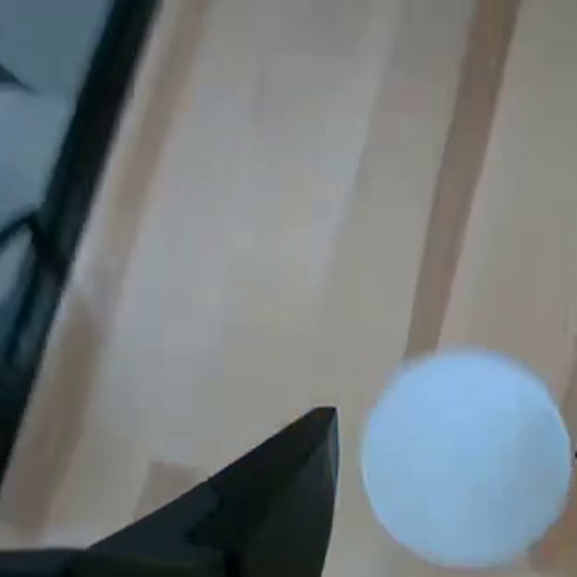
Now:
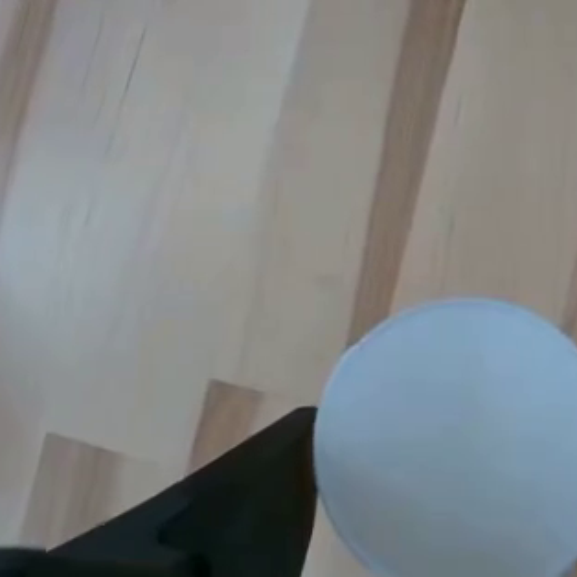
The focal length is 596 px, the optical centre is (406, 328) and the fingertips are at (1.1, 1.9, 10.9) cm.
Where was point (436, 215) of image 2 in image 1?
[467, 294]
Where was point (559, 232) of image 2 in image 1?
[564, 308]
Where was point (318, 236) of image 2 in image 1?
[373, 307]
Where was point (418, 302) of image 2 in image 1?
[443, 356]
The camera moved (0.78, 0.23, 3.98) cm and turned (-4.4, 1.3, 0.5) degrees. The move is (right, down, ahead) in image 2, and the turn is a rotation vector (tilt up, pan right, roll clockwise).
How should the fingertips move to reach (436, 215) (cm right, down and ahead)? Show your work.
In image 1: (467, 294)
Lens distortion: small
With the camera's turn undone = (467, 294) rotated by (4.4, -1.3, -0.5) degrees = (453, 247)
Disparity in y = 247 − 215 = 32 px
Pixels from centre = 247 − 328 = -81 px
Depth = (focal length × move down − pixels from centre × move ahead) ÷ disparity = (596 × 0.23 − (-81) × 3.98) ÷ 32 = (137.08 − (-322.38)) ÷ 32 = 459.46 ÷ 32 = 14.4 cm
Right of the camera = (x − centre x) × depth ÷ focal length = (436 − 406) × 14.4 ÷ 596 = 0.7 cm
Down from the camera = (y − centre y) × depth ÷ focal length = (215 − 328) × 14.4 ÷ 596 = -2.7 cm
From the fingertips = (right, down, depth) − fingertips = (0.7, -2.7, 14.4) − (1.1, 1.9, 10.9) = (-0.4, -4.6, 3.5) cm
Between the fingers? no
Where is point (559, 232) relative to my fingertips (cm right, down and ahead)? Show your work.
In image 1: (564, 308)
Lens distortion: small
With the camera's turn undone = (564, 308) rotated by (4.4, -1.3, -0.5) degrees = (550, 261)
Disparity in y = 261 − 232 = 29 px
Pixels from centre = 261 − 328 = -67 px
Depth = (focal length × move down − pixels from centre × move ahead) ÷ disparity = (596 × 0.23 − (-67) × 3.98) ÷ 29 = (137.08 − (-266.66)) ÷ 29 = 403.74 ÷ 29 = 13.9 cm
Right of the camera = (x − centre x) × depth ÷ focal length = (559 − 406) × 13.9 ÷ 596 = 3.6 cm
Down from the camera = (y − centre y) × depth ÷ focal length = (232 − 328) × 13.9 ÷ 596 = -2.2 cm
From the fingertips = (right, down, depth) − fingertips = (3.6, -2.2, 13.9) − (1.1, 1.9, 10.9) = (2.5, -4.1, 3.0) cm
Between the fingers? no
